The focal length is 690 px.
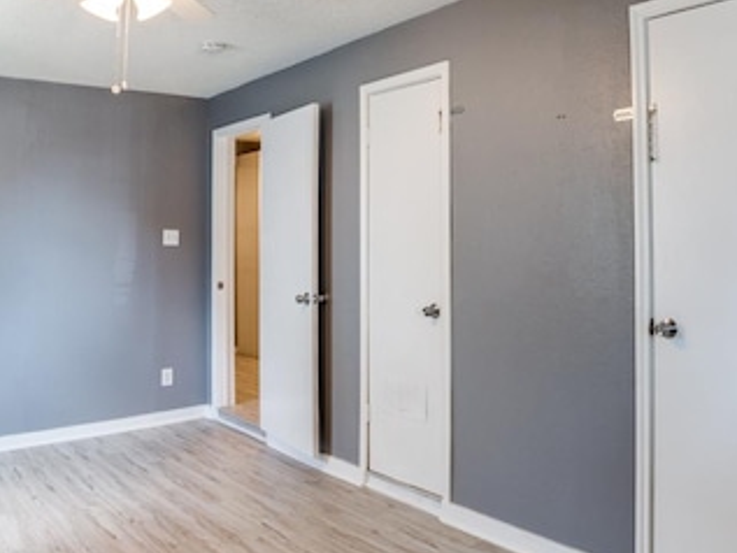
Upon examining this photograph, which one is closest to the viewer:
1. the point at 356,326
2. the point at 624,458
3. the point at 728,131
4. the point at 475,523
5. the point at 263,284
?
the point at 728,131

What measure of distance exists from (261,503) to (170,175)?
2841 mm

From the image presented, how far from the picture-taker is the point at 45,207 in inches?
206

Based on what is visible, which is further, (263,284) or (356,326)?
(263,284)

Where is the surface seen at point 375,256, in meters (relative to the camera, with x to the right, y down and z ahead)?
(0.06, -0.12, 3.82)

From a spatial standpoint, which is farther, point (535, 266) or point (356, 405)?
point (356, 405)

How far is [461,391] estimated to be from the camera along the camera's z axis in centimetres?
332

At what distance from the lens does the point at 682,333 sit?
92.6 inches

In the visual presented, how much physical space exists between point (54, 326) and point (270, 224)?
174 cm

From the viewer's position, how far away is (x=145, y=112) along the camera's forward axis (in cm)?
553

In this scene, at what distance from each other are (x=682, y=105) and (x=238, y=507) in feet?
9.63

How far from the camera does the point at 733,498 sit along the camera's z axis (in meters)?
2.24

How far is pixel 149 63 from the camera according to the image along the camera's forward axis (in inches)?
182

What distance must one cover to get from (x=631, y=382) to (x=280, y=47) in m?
2.86

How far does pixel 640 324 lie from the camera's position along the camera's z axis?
2.46m

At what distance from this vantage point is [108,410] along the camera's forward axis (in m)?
5.48

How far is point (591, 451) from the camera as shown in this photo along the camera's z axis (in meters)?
2.70

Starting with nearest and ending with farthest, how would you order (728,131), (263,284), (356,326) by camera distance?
(728,131)
(356,326)
(263,284)

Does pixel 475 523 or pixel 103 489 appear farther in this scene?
pixel 103 489

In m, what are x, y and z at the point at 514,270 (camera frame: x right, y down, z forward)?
(0.66, -0.03, 3.01)

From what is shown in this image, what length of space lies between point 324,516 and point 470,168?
1.87 meters

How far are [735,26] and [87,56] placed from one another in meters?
3.83

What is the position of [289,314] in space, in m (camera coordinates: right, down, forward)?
(-0.46, 0.22, 4.53)
